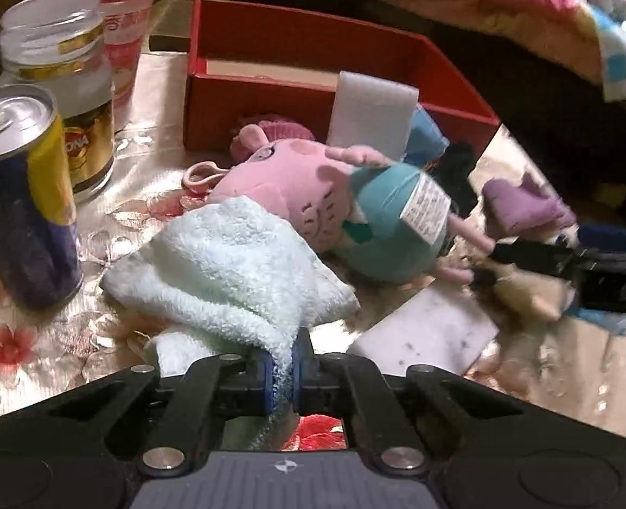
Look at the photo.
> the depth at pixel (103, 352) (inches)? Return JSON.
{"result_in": 7.6}
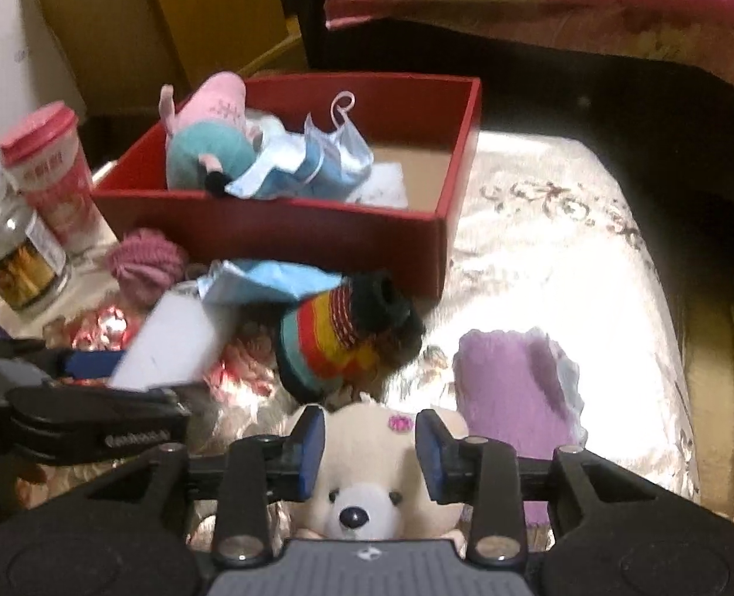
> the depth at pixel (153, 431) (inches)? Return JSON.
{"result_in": 6.7}
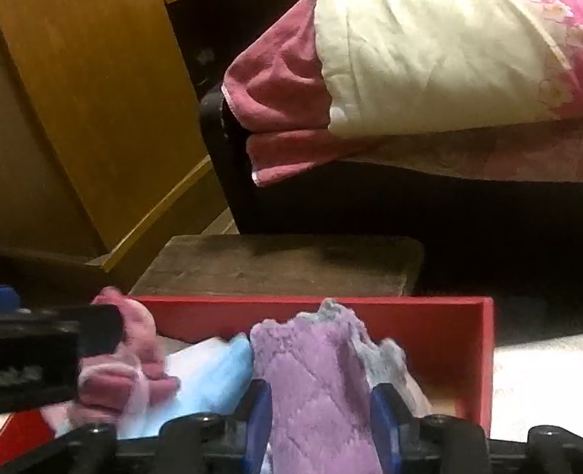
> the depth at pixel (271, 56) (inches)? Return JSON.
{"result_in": 16.9}
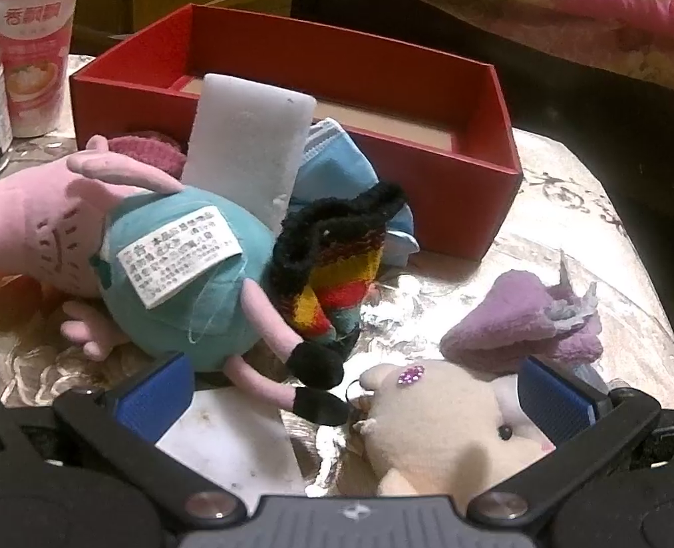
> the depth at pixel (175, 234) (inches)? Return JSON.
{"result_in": 7.0}
